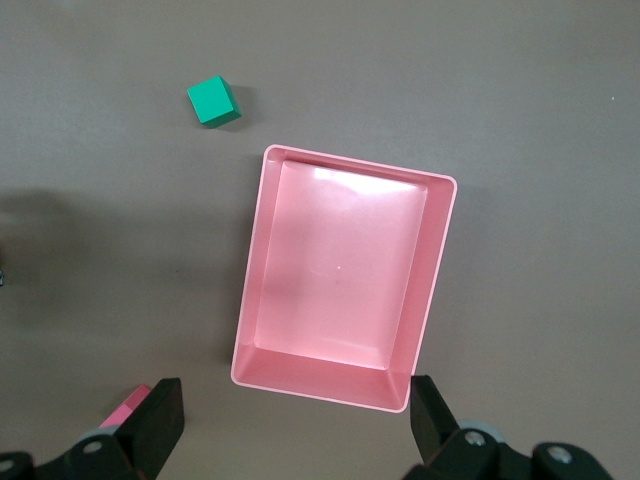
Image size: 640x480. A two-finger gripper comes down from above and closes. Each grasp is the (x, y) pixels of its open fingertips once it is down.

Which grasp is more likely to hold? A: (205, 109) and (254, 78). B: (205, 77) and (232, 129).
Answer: B

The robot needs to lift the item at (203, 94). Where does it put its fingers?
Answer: [[193, 120], [240, 87]]

